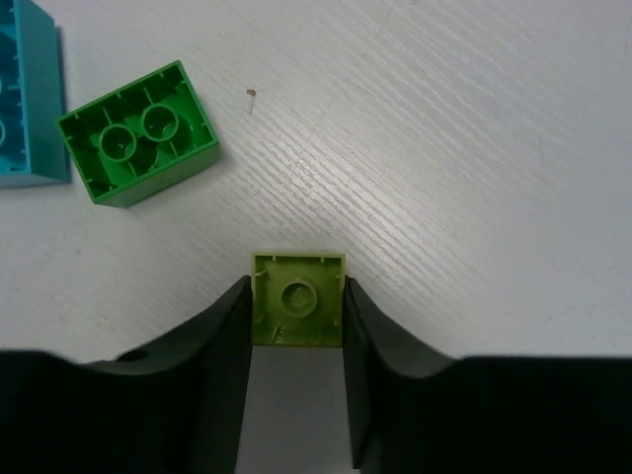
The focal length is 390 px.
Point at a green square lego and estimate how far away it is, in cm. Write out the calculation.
Position in the image: (297, 286)
Edge pixels: (297, 345), (299, 254)
Size in pixels = √((299 − 297)² + (345 − 254)²) = 91 px
Real size ≈ 3.2 cm
Depth = focal length × real size ÷ size in pixels = 390 × 3.2 ÷ 91 = 13.7 cm
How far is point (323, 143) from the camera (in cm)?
15.1
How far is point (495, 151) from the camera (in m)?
0.151
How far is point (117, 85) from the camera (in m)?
0.151
